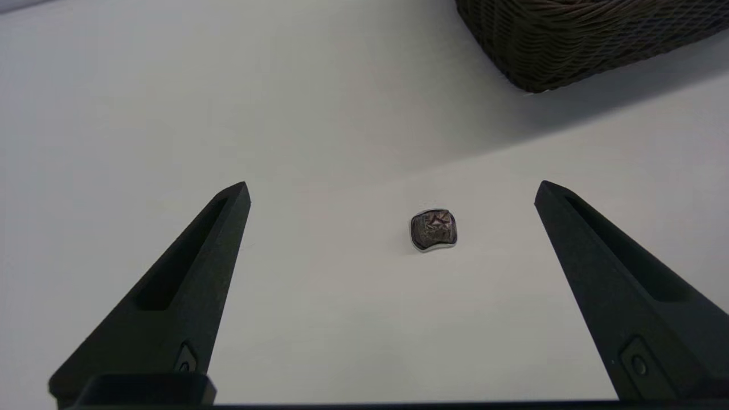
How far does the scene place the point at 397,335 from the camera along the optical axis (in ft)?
0.82

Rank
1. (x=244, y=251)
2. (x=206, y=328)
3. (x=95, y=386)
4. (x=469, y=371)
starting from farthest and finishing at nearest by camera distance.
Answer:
(x=244, y=251)
(x=469, y=371)
(x=206, y=328)
(x=95, y=386)

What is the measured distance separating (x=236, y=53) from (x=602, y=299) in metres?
0.37

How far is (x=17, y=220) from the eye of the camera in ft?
0.99

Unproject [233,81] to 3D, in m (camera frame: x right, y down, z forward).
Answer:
(-0.128, -0.120, 0.341)

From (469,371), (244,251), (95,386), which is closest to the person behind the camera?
(95,386)

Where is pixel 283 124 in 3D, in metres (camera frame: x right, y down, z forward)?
(-0.075, -0.074, 0.319)

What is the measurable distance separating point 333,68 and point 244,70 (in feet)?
0.28

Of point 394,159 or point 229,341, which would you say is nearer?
point 229,341

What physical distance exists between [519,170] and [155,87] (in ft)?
1.10

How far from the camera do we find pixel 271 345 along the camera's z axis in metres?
0.25

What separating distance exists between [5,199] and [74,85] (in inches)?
4.80

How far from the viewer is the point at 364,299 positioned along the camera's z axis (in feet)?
0.85

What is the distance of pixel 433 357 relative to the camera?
0.24m

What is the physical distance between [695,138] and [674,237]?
90 mm

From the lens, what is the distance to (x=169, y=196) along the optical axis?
0.987 ft

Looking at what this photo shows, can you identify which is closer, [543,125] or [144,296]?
[144,296]

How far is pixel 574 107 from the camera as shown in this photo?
30.4 centimetres

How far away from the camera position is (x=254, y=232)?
0.932 feet

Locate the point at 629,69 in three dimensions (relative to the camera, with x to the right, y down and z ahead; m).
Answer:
(0.224, -0.122, 0.314)

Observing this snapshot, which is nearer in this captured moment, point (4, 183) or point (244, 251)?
point (244, 251)

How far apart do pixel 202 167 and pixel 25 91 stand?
214 mm

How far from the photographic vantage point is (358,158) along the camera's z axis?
0.30 m
